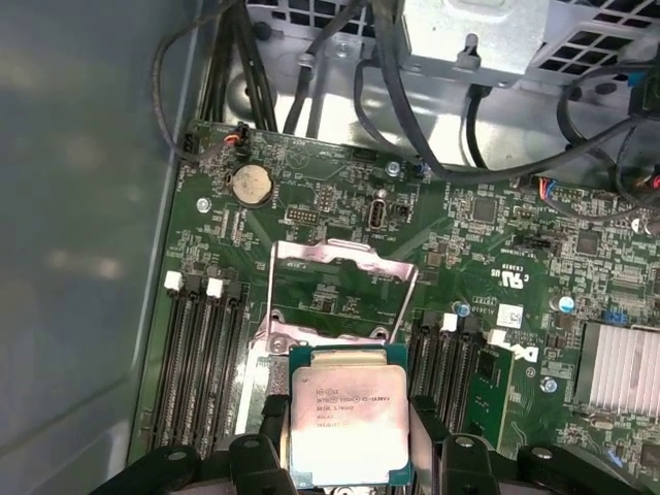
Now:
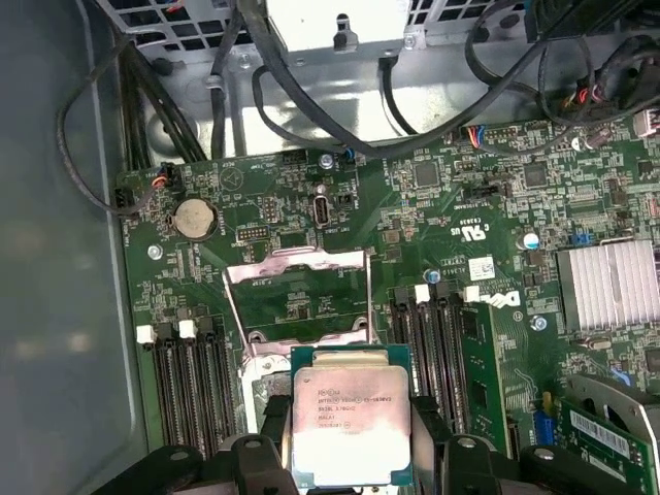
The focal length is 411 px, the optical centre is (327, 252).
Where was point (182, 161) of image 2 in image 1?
[253, 126]
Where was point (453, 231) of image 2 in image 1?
[493, 272]
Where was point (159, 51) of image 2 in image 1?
[265, 15]
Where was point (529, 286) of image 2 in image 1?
[550, 346]
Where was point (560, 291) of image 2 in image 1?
[578, 360]
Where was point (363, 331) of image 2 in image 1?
[381, 341]
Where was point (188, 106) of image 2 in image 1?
[275, 76]
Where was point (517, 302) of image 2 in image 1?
[533, 358]
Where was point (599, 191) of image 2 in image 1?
[644, 277]
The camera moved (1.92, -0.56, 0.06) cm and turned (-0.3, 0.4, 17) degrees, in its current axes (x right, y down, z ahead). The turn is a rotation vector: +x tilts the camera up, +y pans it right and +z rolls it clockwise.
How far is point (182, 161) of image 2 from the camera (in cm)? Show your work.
Match in image 1: (253, 126)
Lens distortion: small
Corrected for the turn = (253, 126) rotated by (0.3, -0.4, -17) degrees = (216, 151)
Parallax in x = 216 - 182 = 34 px
Pixels from centre = 216 - 327 = -111 px
Depth = (focal length × move right - pixels from centre × move ahead) / parallax = (411 × 1.92 - (-111) × 0.06) / 34 = (789.12 - (-6.66)) / 34 = 795.78 / 34 = 23.4 cm
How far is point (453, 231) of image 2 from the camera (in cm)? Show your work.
Match in image 1: (493, 272)
Lens distortion: small
Corrected for the turn = (493, 272) rotated by (0.3, -0.4, -17) degrees = (488, 221)
Parallax in x = 488 - 453 = 35 px
Pixels from centre = 488 - 327 = 161 px
Depth = (focal length × move right - pixels from centre × move ahead) / parallax = (411 × 1.92 - 161 × 0.06) / 35 = (789.12 - 9.66) / 35 = 779.46 / 35 = 22.3 cm
